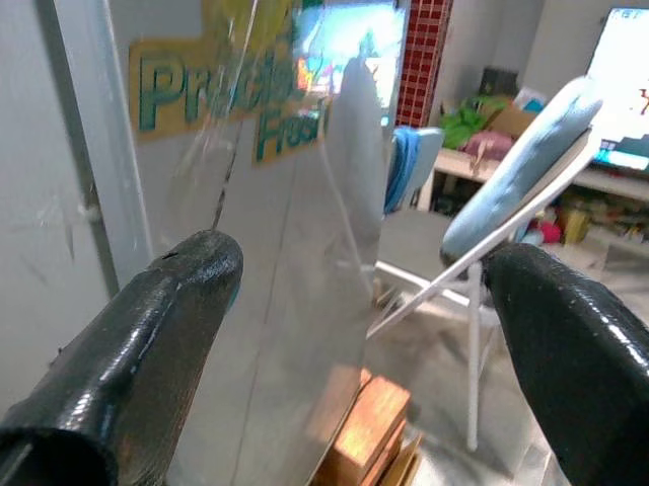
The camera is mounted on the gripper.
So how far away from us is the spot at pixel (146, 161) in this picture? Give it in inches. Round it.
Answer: 9 inches
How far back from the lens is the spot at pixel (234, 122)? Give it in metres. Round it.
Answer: 0.30 metres
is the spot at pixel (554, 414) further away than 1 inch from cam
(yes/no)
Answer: yes
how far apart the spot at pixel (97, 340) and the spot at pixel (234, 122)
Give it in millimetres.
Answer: 257 millimetres
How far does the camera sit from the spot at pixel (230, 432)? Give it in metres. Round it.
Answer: 0.42 metres
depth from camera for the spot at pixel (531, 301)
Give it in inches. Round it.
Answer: 3 inches
